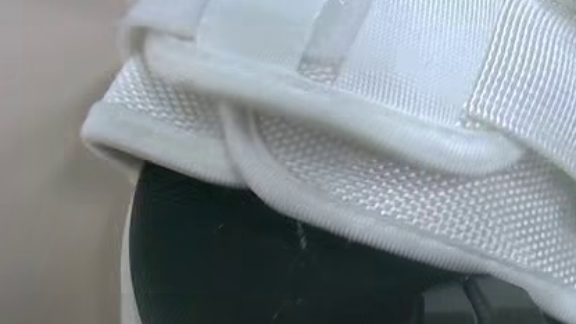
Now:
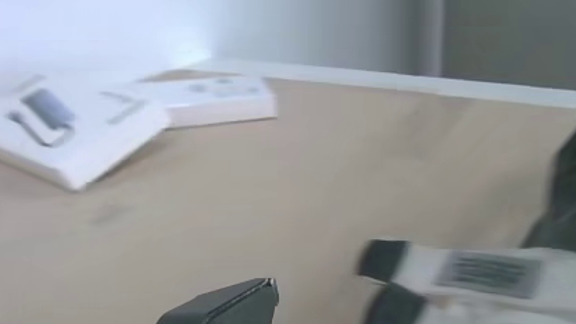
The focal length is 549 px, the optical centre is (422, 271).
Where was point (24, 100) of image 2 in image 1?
out of view
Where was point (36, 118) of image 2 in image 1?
out of view
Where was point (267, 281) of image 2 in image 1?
moved
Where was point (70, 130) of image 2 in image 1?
out of view
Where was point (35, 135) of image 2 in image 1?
out of view
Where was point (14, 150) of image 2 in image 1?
out of view
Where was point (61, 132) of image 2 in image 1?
out of view
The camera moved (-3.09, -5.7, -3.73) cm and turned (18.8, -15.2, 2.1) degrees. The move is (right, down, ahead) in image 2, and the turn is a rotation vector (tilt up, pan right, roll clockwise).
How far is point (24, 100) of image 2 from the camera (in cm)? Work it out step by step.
Same point in image 1: out of view, so can't triangulate
Depth by eye: about 45.4 cm
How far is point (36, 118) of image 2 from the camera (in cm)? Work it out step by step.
Same point in image 1: out of view, so can't triangulate
Depth by eye: about 43.6 cm
